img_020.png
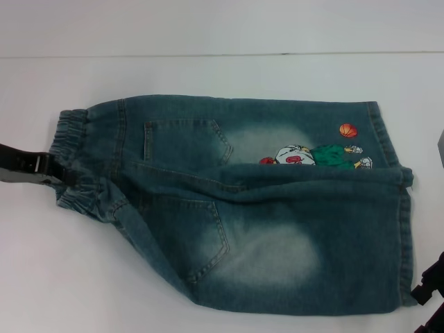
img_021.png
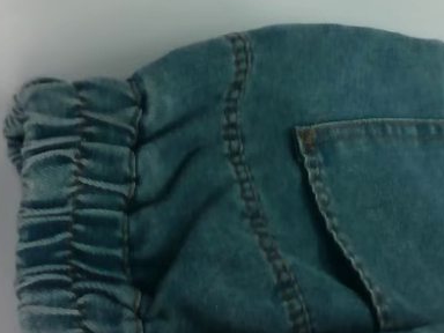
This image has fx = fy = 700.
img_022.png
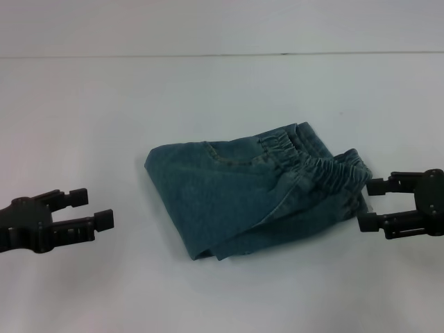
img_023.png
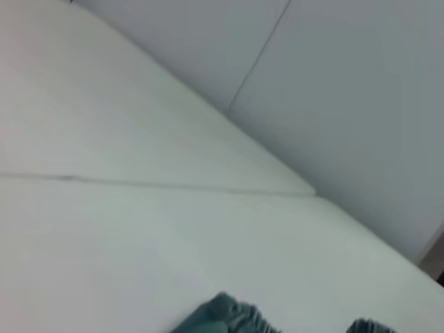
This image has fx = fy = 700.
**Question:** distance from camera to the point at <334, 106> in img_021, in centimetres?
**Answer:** 31.3 cm

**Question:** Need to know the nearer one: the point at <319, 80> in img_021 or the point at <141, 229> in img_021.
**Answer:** the point at <141, 229> in img_021

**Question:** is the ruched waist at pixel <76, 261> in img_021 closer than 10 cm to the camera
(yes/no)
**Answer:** no

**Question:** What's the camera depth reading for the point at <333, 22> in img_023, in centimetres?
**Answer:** 102.6 cm

